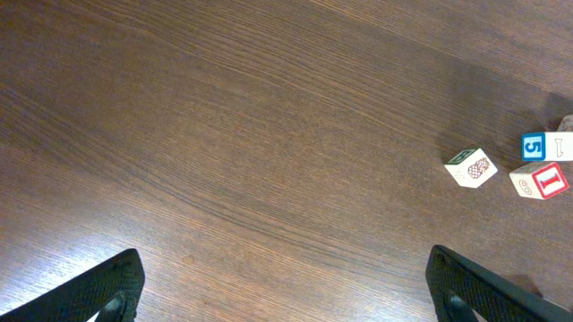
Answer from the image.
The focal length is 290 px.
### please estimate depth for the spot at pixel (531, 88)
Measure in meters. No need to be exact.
I'd say 0.33 m.

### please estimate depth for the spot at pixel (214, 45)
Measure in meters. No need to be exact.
I'd say 0.33 m.

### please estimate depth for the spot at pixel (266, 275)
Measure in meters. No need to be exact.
I'd say 0.33 m.

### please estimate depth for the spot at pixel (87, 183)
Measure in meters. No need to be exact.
I'd say 0.33 m.

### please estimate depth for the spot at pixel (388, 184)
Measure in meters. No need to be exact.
I'd say 0.33 m.

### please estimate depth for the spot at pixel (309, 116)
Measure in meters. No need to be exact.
I'd say 0.33 m.

